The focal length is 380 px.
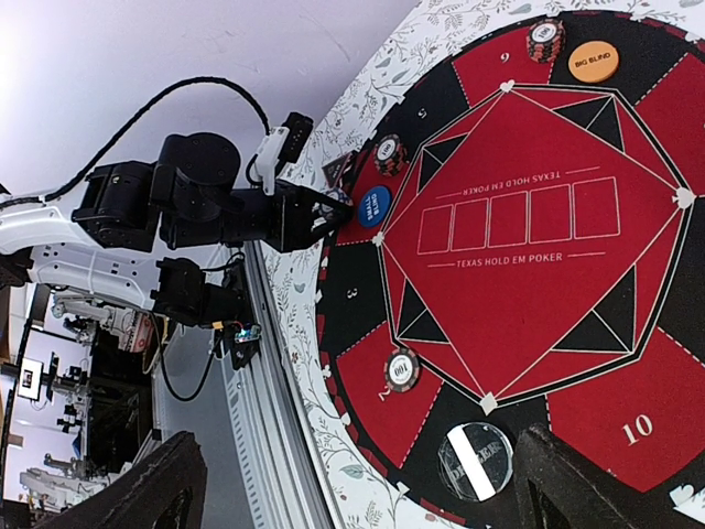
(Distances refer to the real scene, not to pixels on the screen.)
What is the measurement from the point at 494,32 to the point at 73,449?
4.33 metres

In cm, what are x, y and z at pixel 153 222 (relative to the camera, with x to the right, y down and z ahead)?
(-18.4, -3.7, 31.1)

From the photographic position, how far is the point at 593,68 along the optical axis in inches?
9.76

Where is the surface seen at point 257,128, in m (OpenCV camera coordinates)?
(-0.171, -0.236, 0.619)

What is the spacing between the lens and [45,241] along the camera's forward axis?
324 mm

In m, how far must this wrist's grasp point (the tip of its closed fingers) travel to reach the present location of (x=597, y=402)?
0.19

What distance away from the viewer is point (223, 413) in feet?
1.78

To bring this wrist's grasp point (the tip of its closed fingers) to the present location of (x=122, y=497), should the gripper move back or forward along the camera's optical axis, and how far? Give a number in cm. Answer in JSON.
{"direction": "back", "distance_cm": 3.6}

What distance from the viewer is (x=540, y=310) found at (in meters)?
0.24

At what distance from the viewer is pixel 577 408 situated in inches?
7.96

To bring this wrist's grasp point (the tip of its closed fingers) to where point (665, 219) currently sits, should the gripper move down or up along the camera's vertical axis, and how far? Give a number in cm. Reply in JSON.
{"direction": "up", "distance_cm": 8.1}

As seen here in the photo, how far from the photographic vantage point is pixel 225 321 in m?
0.55

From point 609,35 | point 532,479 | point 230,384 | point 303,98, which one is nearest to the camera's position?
point 532,479

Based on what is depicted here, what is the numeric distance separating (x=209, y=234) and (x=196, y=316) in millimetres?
206

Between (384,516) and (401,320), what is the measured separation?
0.599 ft

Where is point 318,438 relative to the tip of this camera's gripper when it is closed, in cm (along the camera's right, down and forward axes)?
(-3.9, 13.6, 27.9)

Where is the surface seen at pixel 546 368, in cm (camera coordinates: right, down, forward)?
(13.2, 7.3, 22.7)

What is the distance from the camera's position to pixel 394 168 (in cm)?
39.9

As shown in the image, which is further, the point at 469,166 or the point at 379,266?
the point at 379,266

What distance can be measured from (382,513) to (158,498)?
28.0 cm

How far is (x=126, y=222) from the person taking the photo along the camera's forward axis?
29.3 cm

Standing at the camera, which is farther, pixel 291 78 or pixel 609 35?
pixel 291 78

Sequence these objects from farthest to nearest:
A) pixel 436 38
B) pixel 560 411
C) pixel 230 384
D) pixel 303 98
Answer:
pixel 303 98
pixel 230 384
pixel 436 38
pixel 560 411

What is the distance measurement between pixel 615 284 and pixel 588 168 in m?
0.09

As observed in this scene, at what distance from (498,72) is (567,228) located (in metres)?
0.19

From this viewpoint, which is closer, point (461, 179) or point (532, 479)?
point (532, 479)

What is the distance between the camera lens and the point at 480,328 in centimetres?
27.7
